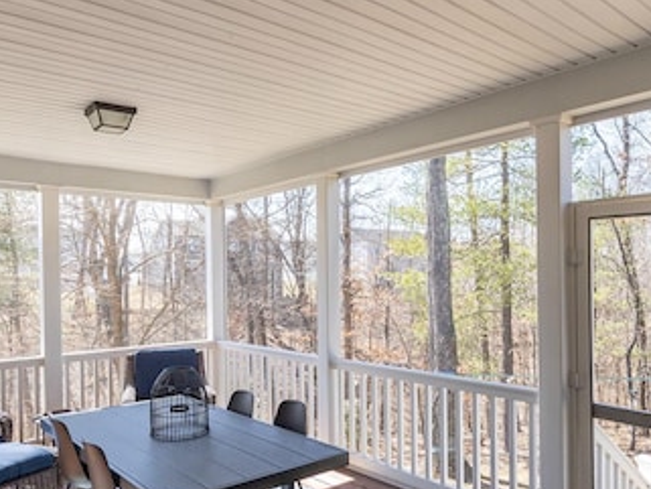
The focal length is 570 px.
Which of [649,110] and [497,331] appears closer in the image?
[649,110]

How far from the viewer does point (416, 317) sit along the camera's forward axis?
19.7 ft

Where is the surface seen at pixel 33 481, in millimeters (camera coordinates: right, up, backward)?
(-1958, -1603, -3731)

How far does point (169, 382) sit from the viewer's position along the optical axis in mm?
4818

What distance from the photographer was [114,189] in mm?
5690

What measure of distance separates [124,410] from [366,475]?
2010 mm

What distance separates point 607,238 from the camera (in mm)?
3164

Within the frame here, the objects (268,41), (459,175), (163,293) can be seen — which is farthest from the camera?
(163,293)

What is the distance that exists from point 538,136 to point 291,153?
245cm

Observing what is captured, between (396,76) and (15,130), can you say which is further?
(15,130)

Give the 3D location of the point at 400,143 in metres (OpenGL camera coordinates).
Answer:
(0.56, 0.74, -4.24)

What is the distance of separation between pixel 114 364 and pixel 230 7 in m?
4.45

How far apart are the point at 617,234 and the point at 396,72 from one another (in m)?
1.53

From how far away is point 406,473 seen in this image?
423cm

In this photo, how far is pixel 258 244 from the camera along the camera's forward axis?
24.3ft

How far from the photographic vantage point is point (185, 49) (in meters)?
2.89

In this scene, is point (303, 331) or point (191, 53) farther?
point (303, 331)

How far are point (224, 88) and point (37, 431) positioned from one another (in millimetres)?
3919

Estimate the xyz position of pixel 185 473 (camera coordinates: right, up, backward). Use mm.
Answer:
(-632, -1045, -2508)

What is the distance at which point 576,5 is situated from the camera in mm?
2468

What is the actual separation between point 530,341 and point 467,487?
1.66 metres

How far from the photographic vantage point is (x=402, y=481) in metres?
4.25

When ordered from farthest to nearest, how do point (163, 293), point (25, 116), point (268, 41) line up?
point (163, 293) > point (25, 116) > point (268, 41)
